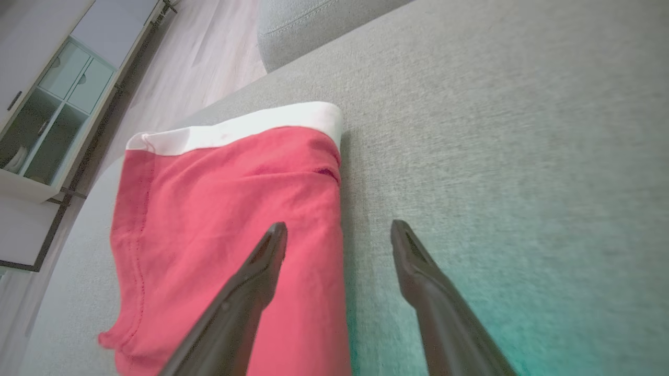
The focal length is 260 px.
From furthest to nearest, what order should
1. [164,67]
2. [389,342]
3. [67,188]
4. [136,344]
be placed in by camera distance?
[164,67] → [67,188] → [136,344] → [389,342]

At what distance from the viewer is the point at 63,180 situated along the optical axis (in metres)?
1.507

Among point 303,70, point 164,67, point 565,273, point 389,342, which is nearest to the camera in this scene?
point 565,273

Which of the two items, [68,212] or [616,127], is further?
[68,212]

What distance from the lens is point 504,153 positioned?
0.122 m

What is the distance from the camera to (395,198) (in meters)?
0.139

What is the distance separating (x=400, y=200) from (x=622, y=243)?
0.087m

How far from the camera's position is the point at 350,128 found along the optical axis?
175 millimetres

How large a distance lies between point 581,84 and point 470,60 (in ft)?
0.193

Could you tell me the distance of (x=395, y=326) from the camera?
0.117 m

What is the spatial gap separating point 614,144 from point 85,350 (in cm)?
43.7

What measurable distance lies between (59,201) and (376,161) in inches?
94.49

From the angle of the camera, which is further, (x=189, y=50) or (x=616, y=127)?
(x=189, y=50)

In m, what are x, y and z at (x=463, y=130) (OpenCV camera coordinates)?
(0.069, -0.042, 0.136)

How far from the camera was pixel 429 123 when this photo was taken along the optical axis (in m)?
0.147

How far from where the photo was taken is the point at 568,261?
0.316 ft

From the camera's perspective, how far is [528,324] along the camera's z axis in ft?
0.314

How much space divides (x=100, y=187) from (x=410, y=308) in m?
0.541

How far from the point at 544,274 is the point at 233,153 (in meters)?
0.164

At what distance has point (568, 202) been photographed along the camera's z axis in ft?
0.337

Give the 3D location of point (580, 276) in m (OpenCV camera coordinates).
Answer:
(0.092, 0.025, 0.093)

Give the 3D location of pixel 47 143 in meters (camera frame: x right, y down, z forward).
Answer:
(-1.810, -0.411, 1.530)

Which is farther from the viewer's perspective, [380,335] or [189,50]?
[189,50]
